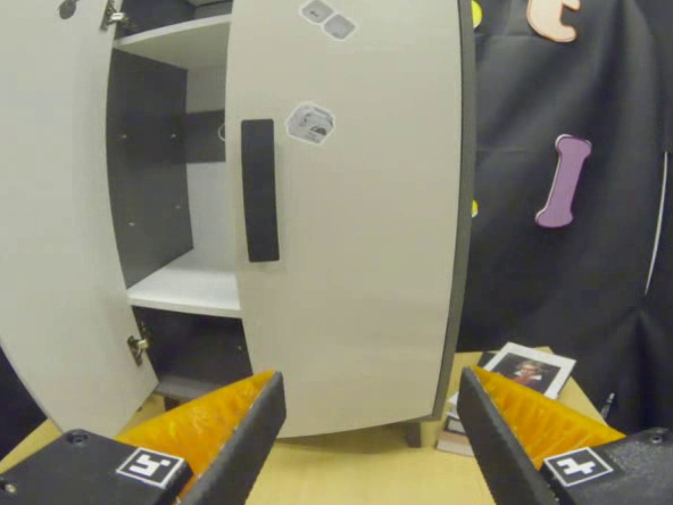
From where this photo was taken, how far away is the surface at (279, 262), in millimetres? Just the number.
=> 407
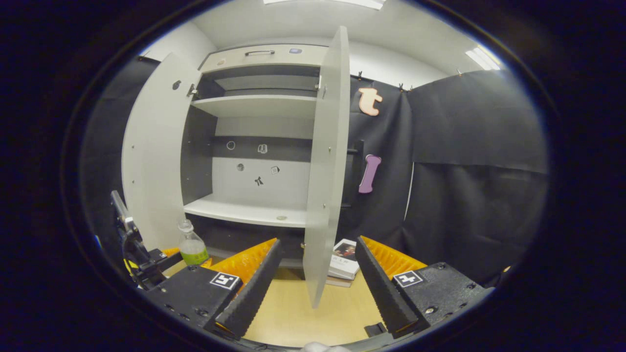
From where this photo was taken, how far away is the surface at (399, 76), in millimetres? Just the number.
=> 912
